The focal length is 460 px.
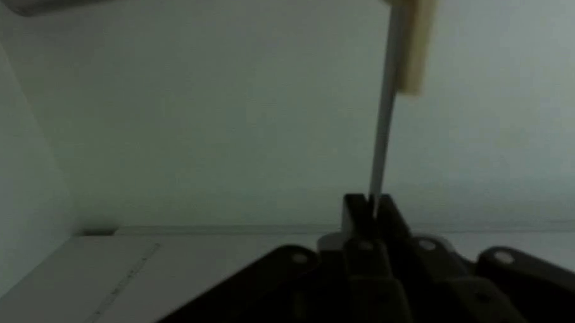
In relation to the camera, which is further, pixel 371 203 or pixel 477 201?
pixel 477 201

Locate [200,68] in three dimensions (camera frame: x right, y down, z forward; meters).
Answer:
(-0.101, -0.108, 0.538)

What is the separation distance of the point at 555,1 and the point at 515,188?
0.202 metres

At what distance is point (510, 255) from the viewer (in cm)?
11.8

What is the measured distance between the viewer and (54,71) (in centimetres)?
58.1

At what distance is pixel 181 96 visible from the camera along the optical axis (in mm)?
561

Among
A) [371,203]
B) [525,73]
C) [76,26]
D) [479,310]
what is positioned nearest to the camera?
[479,310]

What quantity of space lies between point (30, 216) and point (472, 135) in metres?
0.563

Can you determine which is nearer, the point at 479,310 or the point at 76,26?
the point at 479,310

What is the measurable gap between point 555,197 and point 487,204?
0.229 feet

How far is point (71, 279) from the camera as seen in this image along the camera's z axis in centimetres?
58.4

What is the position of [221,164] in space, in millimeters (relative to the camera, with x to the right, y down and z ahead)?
(-85, 3, 596)

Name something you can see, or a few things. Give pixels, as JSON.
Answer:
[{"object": "thin handle", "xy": [386, 106]}]

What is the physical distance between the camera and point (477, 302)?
0.306 feet

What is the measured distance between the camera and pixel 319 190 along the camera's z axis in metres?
0.583

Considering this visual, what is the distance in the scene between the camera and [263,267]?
11.1 cm

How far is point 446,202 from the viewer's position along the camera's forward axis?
1.812 feet

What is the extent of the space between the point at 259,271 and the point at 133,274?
50.9 cm
